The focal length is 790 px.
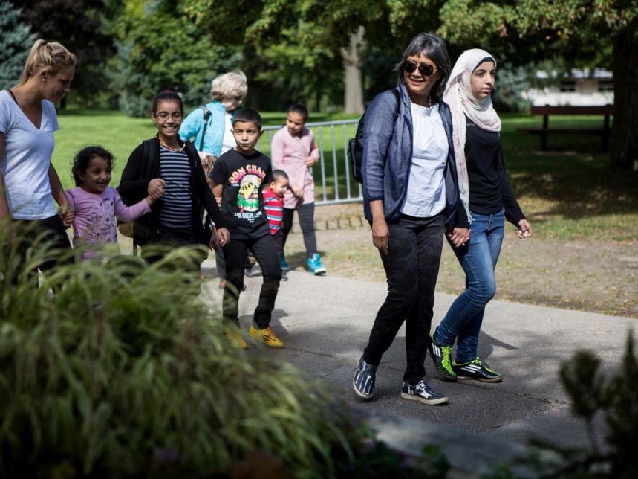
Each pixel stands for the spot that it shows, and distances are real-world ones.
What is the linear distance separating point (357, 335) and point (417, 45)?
253 cm

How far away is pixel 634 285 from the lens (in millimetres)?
7729

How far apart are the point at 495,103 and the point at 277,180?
54.6m

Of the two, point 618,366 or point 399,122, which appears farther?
point 618,366

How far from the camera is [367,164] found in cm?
424

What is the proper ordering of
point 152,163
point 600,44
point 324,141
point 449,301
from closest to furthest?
point 152,163, point 449,301, point 600,44, point 324,141

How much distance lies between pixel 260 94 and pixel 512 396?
68.6m

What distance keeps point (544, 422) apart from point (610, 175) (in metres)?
12.7

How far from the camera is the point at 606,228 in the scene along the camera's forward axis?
432 inches

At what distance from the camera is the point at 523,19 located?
11.2 metres

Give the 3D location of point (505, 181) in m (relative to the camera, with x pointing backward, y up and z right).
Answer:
(-5.05, 0.37, 1.19)

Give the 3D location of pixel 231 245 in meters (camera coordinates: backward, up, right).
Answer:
(-5.51, -0.04, -0.61)

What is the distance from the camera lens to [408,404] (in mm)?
4488

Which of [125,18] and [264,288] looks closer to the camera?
[264,288]

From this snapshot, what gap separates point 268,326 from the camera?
5810 mm

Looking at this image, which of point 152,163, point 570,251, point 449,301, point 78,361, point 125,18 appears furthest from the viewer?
point 125,18

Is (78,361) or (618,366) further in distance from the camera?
(618,366)

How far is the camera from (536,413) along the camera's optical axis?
14.3 feet

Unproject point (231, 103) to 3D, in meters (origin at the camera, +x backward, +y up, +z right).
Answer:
(-7.59, 1.30, -0.84)

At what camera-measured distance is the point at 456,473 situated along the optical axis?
2521 mm

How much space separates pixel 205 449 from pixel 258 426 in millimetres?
165

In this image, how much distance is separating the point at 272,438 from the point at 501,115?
5118 centimetres

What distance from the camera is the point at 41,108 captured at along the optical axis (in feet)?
14.3
